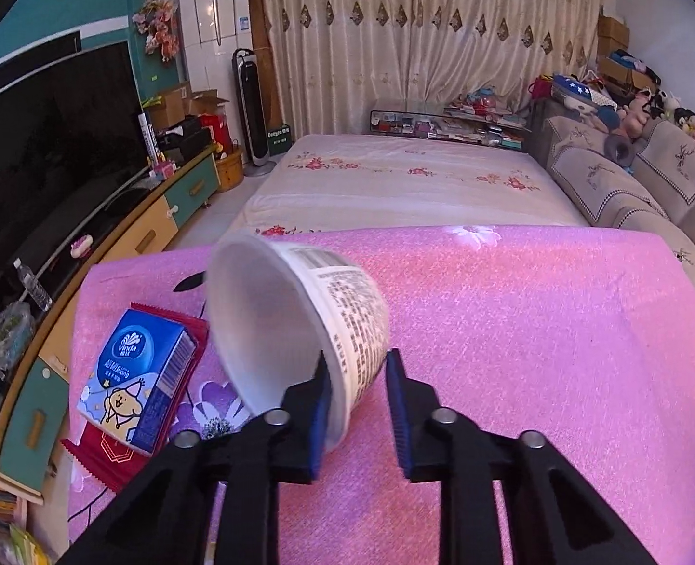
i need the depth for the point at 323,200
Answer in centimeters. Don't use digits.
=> one hundred thirty-one centimetres
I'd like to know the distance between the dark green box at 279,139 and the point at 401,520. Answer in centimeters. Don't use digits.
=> two hundred forty-eight centimetres
